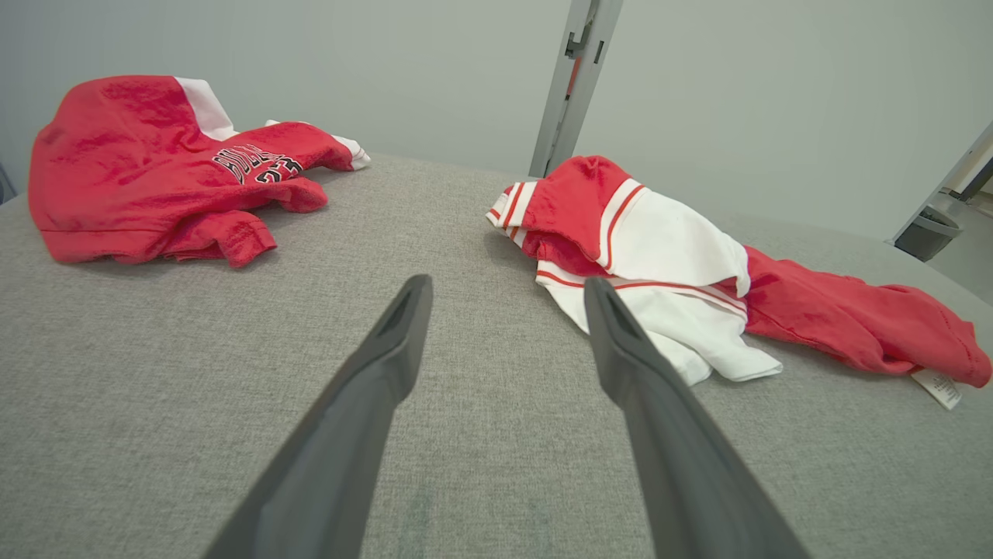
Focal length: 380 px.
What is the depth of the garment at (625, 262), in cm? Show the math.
Physical size ≈ 18.8 cm
Edges: (505, 191), (742, 331)
Apparent size = √((742 − 505)² + (331 − 191)²) = 275 px
Distance from the camera = focal length × physical size / apparent size = 380 × 18.8 / 275 = 26.0 cm
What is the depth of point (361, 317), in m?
0.217
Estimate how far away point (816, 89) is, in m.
0.705
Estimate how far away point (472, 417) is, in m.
0.185
